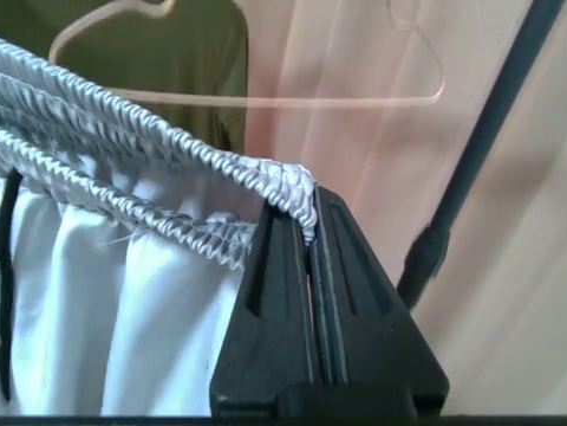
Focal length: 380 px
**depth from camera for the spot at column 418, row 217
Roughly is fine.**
Depth: 24 in.

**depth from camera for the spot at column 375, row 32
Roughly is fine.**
Depth: 21 in.

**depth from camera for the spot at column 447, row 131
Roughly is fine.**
Depth: 22 in.

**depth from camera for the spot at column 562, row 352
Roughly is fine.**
Depth: 25 in.

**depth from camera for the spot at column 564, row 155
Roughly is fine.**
Depth: 20 in.

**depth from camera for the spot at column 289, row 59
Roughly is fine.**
Depth: 23 in.

